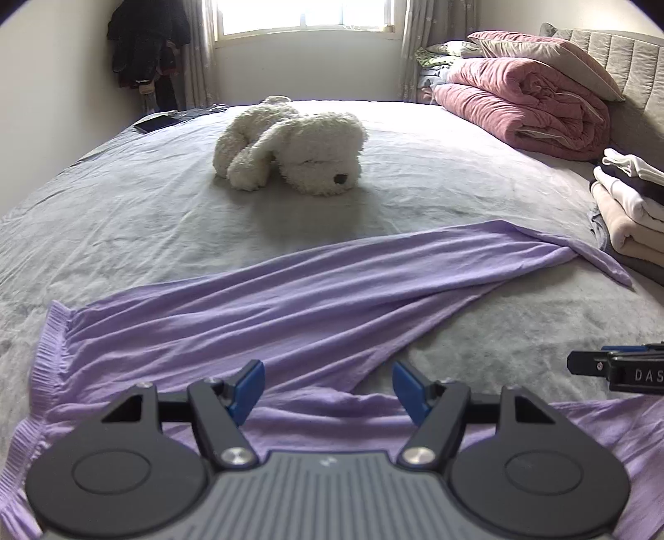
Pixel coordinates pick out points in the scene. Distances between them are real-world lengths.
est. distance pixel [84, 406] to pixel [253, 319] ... 15.3 cm
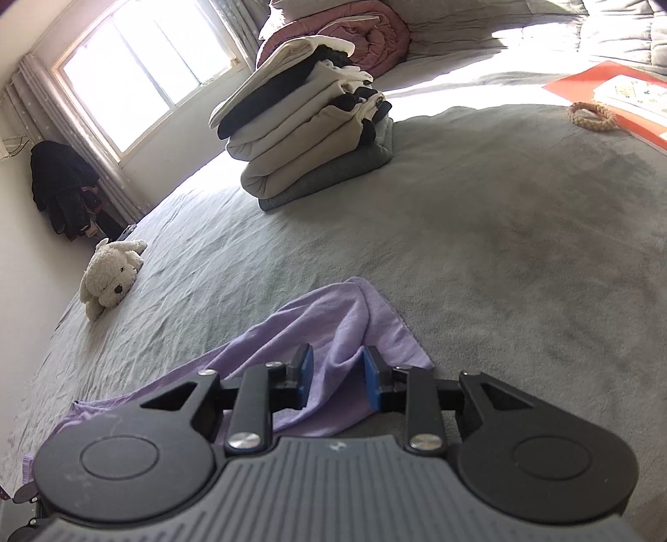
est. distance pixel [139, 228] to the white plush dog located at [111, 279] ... 87.9 cm
